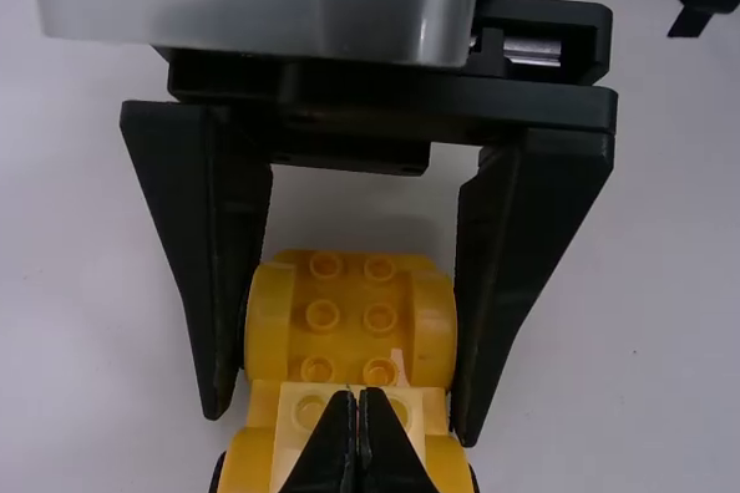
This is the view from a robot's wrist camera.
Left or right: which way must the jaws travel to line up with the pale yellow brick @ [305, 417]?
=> Looks like left.
